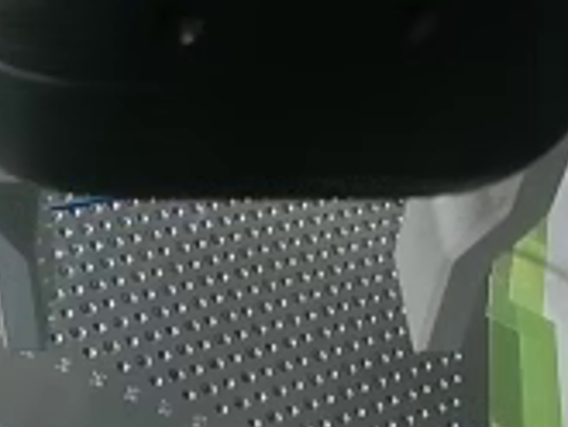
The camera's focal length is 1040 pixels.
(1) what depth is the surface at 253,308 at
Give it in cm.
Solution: About 63.6 cm.
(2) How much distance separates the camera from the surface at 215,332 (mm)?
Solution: About 608 mm.
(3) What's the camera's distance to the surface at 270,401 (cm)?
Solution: About 58.9 cm.
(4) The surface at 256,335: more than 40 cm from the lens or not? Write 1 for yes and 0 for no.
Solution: 1
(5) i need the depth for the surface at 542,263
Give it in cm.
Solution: About 80.2 cm.
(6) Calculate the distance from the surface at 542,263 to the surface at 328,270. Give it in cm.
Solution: About 19.4 cm.
